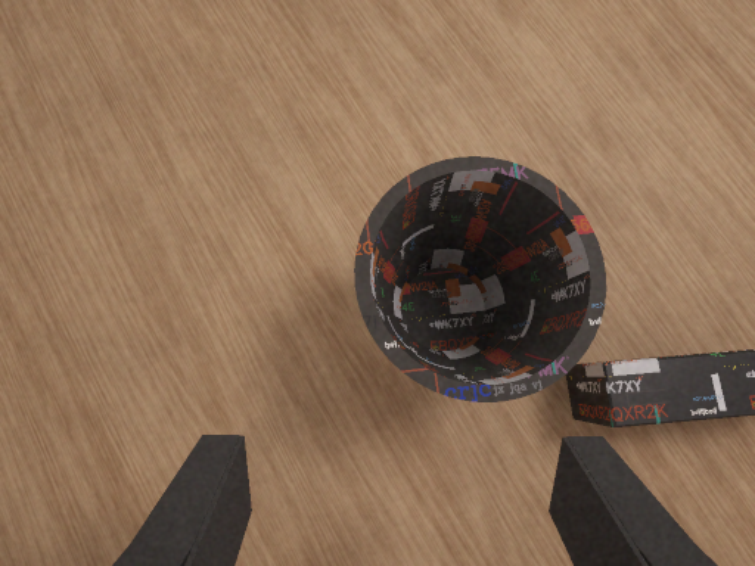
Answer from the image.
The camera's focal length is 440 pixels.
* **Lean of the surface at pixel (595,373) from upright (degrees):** 0
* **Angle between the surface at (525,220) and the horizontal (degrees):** 82
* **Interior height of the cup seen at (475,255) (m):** 0.072
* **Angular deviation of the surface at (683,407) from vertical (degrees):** 90
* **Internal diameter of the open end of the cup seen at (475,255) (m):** 0.067
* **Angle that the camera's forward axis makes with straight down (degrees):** 12
